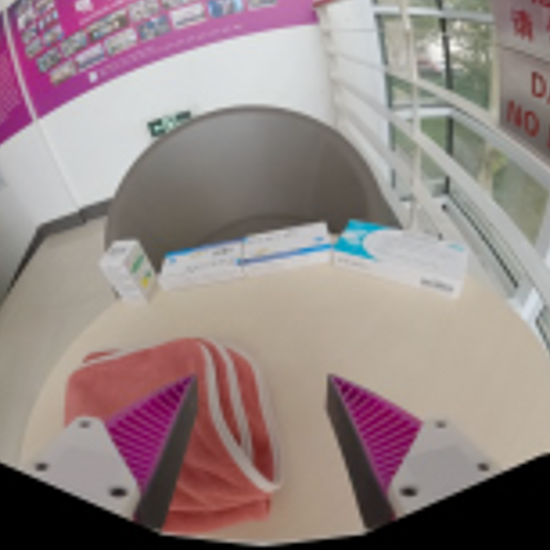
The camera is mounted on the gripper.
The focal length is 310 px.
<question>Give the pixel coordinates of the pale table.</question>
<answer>x=400, y=321</answer>
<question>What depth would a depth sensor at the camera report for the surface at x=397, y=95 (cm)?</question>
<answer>196.7 cm</answer>
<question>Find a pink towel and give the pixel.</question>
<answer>x=217, y=458</answer>
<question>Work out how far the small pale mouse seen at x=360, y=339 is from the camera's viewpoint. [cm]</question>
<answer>I can't answer that: there isn't a small pale mouse in the photo.</answer>
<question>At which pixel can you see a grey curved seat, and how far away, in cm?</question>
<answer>x=239, y=195, 96.8 cm</answer>
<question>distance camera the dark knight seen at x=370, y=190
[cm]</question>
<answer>I don't see the dark knight anywhere in the frame.</answer>
